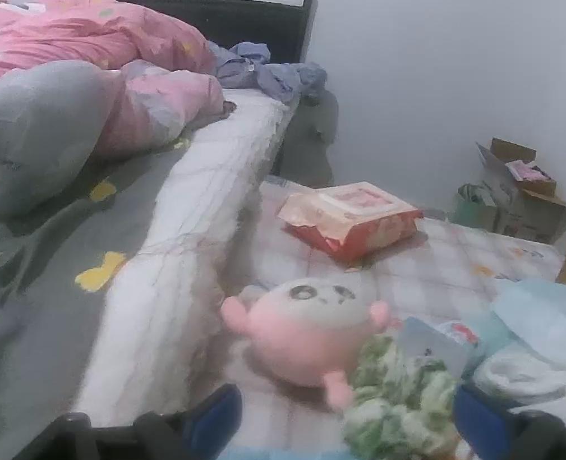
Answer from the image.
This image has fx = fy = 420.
Input: Which is farther out, point (333,109) or point (562,336)?
Output: point (333,109)
Input: Which is farther out, point (509,13) or point (109,316)?
Output: point (509,13)
Input: Which is farther out, point (535,262) or point (330,133)?
Output: point (330,133)
Input: Need depth of point (21,114) from the camera. Give it in millimeters. A rough figure will do.
Output: 372
Input: Can you estimate how far point (333,109) is from point (330,133), in millimeters? A rough figure will do.
Output: 123
Input: Give me the direct distance from point (535,262) to point (109,316). Give it in millimeters. A rough figure will do.
Output: 626
